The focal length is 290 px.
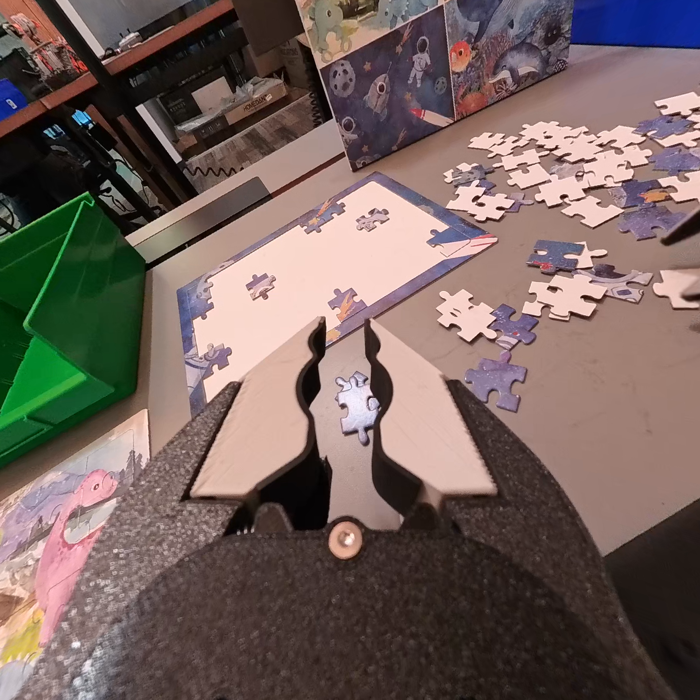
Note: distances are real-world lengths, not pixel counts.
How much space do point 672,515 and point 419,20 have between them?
1.581ft

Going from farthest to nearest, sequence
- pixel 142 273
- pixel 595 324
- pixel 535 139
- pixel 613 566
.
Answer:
1. pixel 142 273
2. pixel 535 139
3. pixel 595 324
4. pixel 613 566

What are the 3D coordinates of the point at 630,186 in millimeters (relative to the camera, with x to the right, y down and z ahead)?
(226, -131, 236)

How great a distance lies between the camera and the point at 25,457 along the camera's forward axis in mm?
285

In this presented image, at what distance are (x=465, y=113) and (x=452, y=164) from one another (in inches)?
4.50

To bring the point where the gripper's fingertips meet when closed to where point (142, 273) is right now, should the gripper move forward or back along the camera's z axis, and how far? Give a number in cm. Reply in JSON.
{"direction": "forward", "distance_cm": 26.7}

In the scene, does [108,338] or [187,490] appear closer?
[187,490]

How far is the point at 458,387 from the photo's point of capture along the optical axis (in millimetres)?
92

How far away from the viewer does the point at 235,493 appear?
0.06 metres

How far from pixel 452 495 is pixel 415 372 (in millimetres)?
42

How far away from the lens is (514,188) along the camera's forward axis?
282 millimetres

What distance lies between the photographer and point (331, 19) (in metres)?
0.31

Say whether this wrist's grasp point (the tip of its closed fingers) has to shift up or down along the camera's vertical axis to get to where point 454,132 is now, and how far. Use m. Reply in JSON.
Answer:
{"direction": "up", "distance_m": 0.264}

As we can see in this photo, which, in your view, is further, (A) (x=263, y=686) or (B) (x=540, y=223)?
(B) (x=540, y=223)

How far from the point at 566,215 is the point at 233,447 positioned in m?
0.30

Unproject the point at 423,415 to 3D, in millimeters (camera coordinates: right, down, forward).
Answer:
(20, 18, 82)

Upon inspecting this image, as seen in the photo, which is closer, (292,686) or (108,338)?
(292,686)

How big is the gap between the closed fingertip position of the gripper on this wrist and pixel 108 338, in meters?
0.27

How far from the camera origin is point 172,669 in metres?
0.04

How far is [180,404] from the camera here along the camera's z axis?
0.856 ft

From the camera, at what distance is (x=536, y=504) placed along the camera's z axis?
0.06 m

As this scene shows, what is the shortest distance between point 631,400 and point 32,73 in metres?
2.54

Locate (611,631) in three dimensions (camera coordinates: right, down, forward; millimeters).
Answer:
(40, 43, 45)

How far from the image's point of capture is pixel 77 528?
21.9 centimetres

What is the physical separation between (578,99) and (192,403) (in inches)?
20.36

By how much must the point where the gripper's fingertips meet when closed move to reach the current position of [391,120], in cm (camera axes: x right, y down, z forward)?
(5.3, -27.9, 22.2)

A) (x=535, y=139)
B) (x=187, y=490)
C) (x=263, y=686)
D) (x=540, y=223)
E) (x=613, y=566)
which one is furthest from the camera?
(x=535, y=139)
